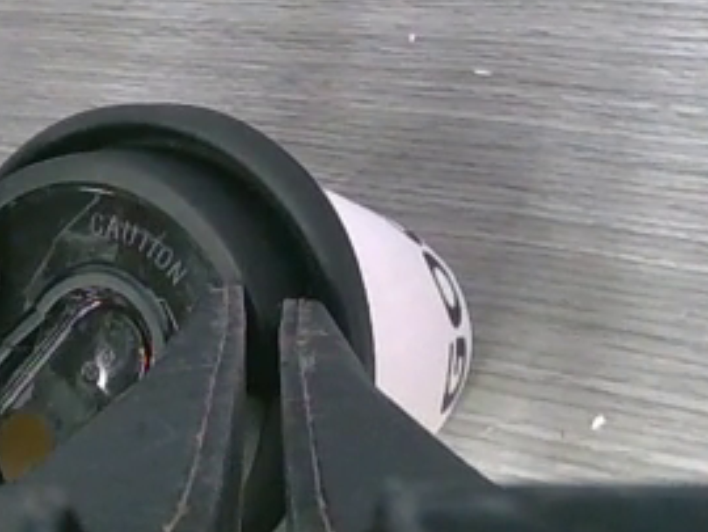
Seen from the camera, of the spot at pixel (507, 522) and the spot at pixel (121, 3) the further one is the spot at pixel (121, 3).
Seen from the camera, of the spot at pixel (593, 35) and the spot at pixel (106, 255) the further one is the spot at pixel (593, 35).
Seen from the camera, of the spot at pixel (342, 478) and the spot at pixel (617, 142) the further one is the spot at pixel (617, 142).
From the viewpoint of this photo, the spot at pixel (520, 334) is 258mm away.
